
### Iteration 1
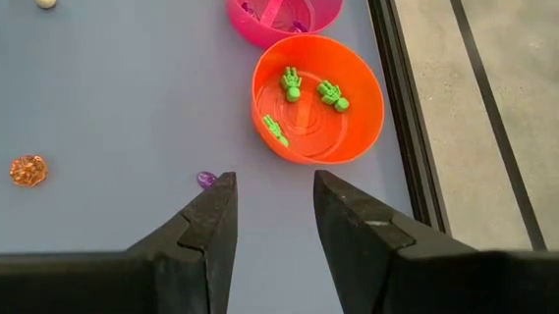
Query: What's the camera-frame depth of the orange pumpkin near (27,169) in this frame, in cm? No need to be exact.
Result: 24 centimetres

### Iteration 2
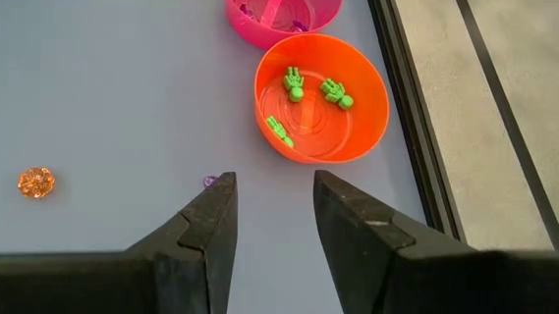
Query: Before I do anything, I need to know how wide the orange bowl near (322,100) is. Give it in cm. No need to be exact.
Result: 11 centimetres
